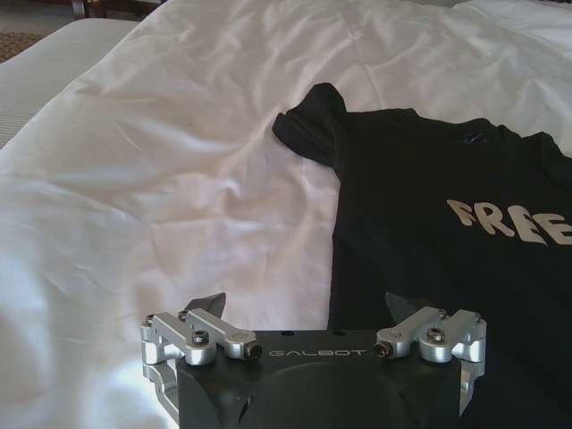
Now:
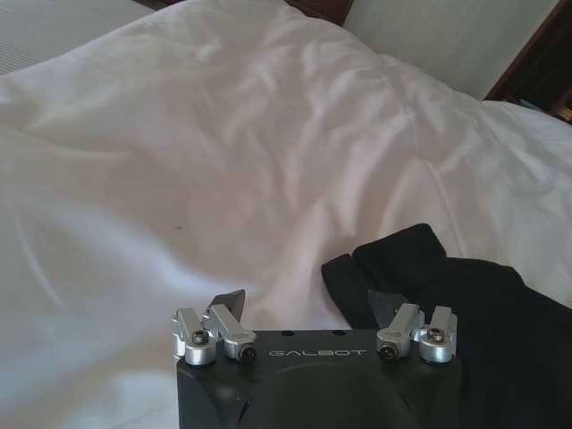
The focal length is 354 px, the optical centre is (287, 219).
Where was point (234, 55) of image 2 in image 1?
[207, 32]
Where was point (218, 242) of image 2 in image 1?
[212, 129]
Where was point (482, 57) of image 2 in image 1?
out of view
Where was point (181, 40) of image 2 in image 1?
[167, 32]
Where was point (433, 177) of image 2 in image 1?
[368, 72]
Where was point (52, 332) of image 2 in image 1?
[142, 160]
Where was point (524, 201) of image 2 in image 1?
[457, 73]
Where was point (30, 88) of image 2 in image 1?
[93, 79]
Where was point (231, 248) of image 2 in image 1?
[221, 130]
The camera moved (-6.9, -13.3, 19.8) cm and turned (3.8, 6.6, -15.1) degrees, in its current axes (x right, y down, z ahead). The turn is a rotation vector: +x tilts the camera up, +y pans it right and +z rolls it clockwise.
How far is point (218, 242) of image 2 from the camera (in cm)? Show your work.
Same point in image 1: (212, 129)
Lens distortion: small
Corrected for the turn = (212, 129) rotated by (-3.8, -6.6, 15.1) degrees = (194, 129)
Shift in y = 129 - 242 = -113 px
Pixels from centre = 129 - 219 = -90 px
Depth = (focal length * move down - pixels from centre * move ahead) / shift = (354 * (-13.3) - (-90) * 19.8) / (-113) = (-4708.2 - (-1782)) / (-113) = -2926.2 / (-113) = 25.9 cm
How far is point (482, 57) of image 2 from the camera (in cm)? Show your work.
Same point in image 1: out of view, so can't triangulate
Depth ≈ 299.9 cm
